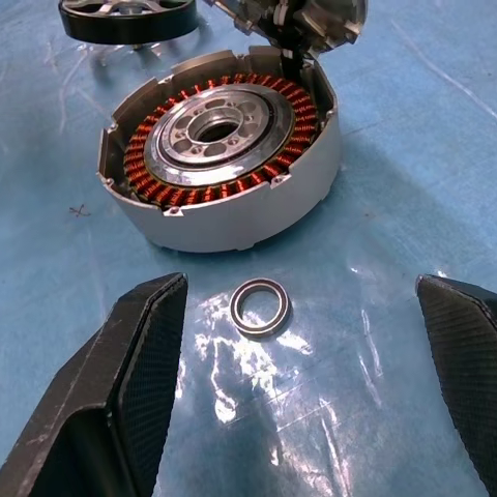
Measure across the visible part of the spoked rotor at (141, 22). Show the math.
True size ≈ 7.6 cm
Edges: (62, 22), (197, 22)
Size in pixels = 197 − 62 = 135 px
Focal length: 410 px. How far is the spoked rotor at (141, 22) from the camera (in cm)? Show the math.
Depth = focal length × true size / size in pixels = 410 × 7.6 / 135 = 23.1 cm
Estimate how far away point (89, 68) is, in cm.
26.3
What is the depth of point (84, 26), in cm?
22.0
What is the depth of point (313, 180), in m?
0.136
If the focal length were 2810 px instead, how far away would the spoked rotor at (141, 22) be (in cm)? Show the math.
Depth = focal length × true size / size in pixels = 2810 × 7.6 / 135 = 158.2 cm
